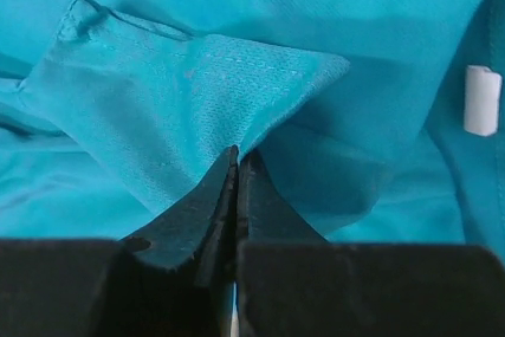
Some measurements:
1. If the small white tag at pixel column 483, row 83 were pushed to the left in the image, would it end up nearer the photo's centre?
Yes.
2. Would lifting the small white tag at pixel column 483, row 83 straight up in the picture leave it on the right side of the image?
Yes.
